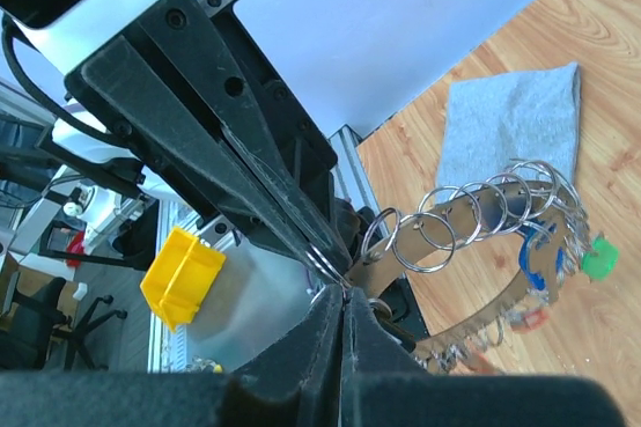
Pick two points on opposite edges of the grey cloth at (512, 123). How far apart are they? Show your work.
Real span ≈ 17.5 cm
Edges: (446, 127), (577, 121)
Span in pixels = √((577 - 446)² + (127 - 121)²) = 131 px
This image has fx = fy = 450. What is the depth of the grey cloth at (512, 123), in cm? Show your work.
Depth = focal length · real span / span in pixels = 450 · 17.5 / 131 = 60.1 cm
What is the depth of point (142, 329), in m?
2.636
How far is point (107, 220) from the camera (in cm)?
132.2
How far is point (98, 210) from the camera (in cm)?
132.1
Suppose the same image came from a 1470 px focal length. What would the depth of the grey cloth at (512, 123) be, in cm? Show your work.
Depth = focal length · real span / span in pixels = 1470 · 17.5 / 131 = 196.4 cm
